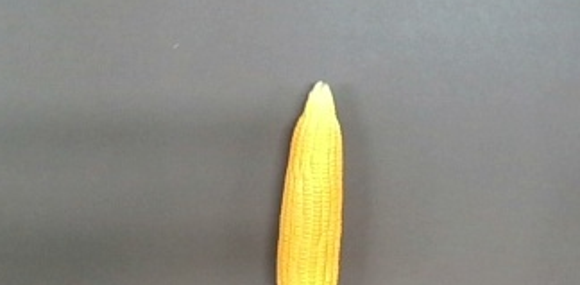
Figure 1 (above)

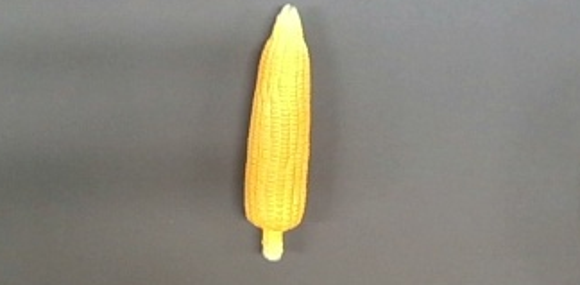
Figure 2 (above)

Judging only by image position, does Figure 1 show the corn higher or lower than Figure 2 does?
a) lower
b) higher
a
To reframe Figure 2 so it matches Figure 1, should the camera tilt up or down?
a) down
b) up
b
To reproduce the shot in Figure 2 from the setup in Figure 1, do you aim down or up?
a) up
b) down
b
